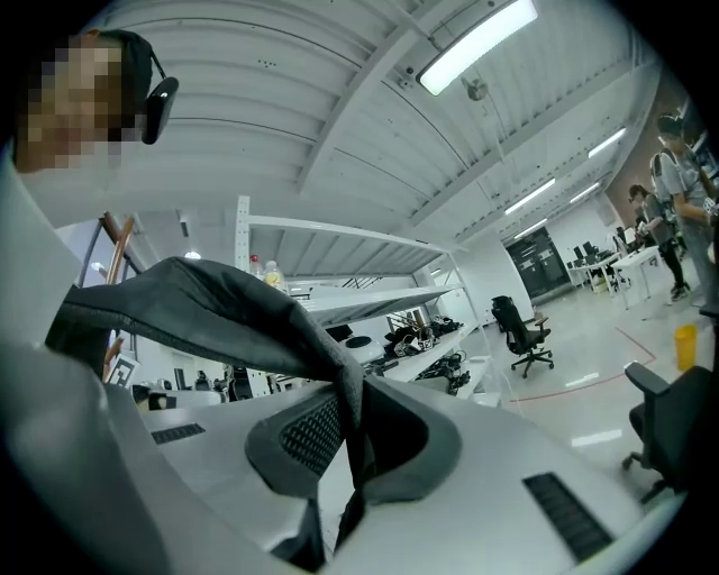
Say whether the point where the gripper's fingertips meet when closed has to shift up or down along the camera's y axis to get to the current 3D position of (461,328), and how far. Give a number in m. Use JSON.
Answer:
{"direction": "down", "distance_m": 0.302}

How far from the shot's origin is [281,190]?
1.611 metres

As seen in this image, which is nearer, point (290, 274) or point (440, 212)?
point (290, 274)

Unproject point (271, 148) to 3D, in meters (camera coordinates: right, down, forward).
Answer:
(-0.773, -1.259, 1.147)

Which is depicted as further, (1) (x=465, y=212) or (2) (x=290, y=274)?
(1) (x=465, y=212)

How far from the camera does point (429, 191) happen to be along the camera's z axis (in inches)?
89.80

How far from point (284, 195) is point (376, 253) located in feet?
4.230

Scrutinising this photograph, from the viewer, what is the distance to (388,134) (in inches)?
51.82

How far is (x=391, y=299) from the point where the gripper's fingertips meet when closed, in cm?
86.5

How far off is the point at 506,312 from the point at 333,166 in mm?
2780

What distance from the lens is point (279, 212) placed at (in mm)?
1898

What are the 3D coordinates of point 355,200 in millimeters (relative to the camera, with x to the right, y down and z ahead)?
(-45, -1220, 2132)

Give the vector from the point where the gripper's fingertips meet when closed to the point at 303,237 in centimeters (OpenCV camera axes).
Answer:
(-30.4, -35.6, 80.9)

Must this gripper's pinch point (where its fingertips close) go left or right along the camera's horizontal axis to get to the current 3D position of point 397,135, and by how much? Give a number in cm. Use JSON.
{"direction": "right", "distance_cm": 39.1}

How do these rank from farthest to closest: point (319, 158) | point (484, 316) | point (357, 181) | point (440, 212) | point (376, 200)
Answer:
point (484, 316), point (440, 212), point (376, 200), point (357, 181), point (319, 158)

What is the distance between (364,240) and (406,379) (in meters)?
0.883

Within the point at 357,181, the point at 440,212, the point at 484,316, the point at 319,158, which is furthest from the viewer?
the point at 484,316

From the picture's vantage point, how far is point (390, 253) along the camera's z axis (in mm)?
1452

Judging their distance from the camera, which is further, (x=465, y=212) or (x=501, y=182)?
(x=465, y=212)

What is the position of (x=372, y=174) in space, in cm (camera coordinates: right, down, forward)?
(16.0, -138.0, 178.6)

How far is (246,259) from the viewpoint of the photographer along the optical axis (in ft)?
1.891

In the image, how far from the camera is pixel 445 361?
1536mm

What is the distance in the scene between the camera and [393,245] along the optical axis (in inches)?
51.92

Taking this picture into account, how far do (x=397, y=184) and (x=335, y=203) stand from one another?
2.833ft

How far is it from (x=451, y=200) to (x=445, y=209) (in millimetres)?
266

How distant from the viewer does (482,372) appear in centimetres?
128.3

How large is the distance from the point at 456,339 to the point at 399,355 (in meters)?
0.462
